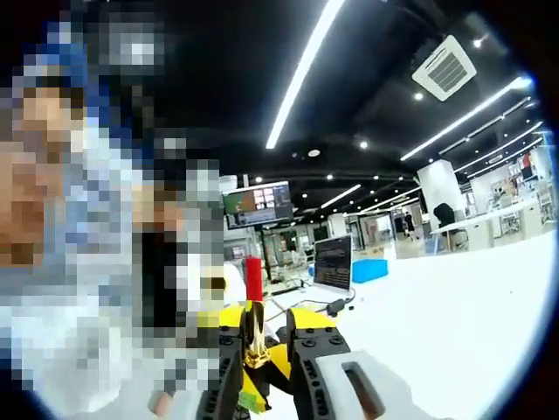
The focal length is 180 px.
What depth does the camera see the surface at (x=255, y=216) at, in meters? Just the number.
1.375
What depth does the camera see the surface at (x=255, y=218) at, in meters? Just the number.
1.372
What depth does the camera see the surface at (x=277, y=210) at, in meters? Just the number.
1.398
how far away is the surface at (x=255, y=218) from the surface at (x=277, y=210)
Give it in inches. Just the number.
6.9
